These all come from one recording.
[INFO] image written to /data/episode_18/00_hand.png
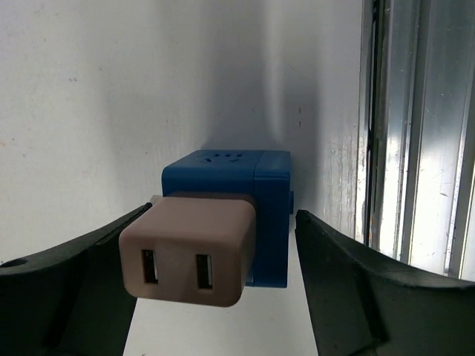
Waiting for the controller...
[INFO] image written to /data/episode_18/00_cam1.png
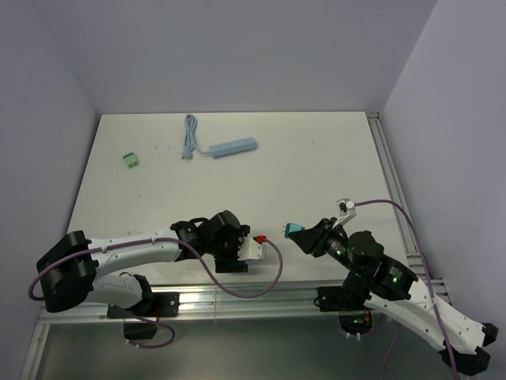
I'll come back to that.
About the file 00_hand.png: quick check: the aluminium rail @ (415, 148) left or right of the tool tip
Right.
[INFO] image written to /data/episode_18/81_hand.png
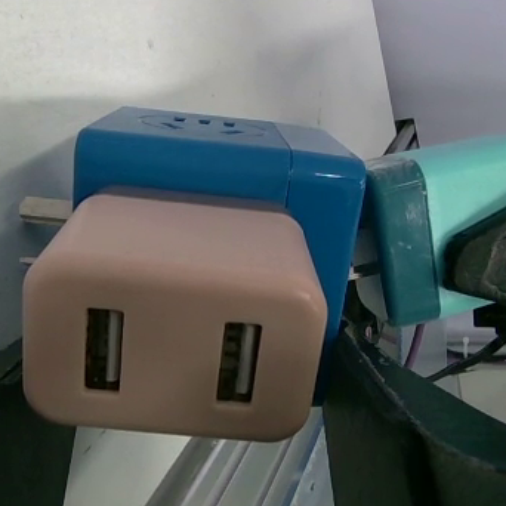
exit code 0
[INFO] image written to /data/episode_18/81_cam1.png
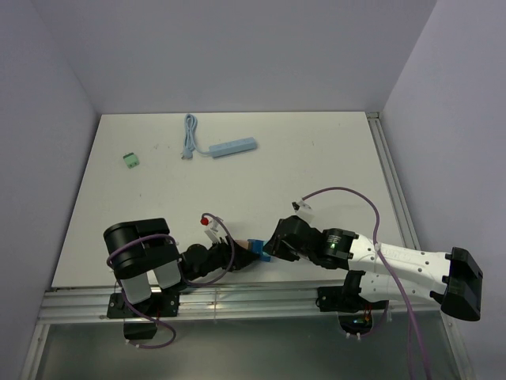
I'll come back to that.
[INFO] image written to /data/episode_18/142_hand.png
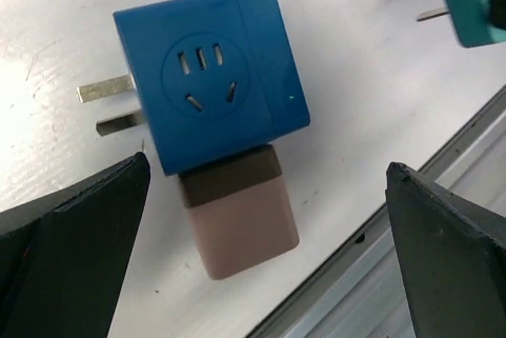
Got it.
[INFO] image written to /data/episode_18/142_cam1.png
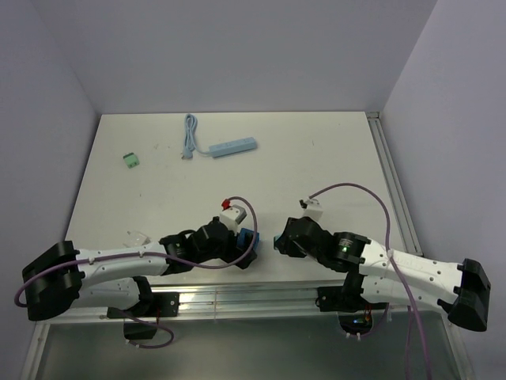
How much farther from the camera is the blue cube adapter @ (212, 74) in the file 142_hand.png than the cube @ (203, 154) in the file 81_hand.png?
3.4 cm.
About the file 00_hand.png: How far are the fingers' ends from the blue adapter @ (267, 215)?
2.9 cm.
